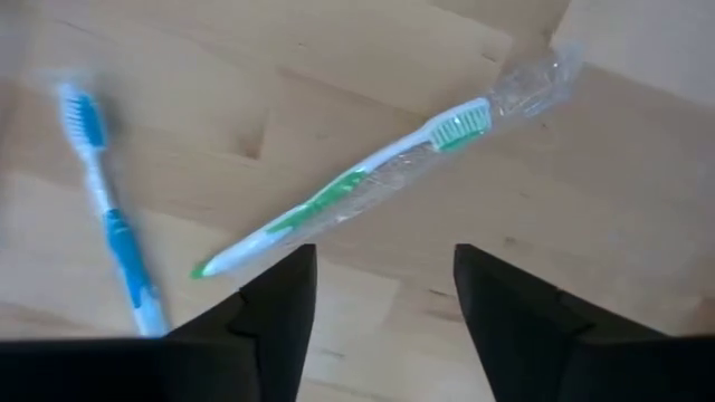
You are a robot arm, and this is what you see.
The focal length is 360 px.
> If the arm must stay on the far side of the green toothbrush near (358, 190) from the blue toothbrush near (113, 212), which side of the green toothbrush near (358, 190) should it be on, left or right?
Right
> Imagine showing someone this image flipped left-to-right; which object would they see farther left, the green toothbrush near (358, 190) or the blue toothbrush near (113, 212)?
The green toothbrush
